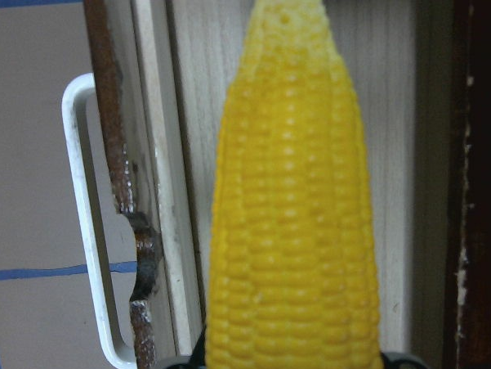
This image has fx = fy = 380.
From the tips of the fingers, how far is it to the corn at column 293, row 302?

2.5 in

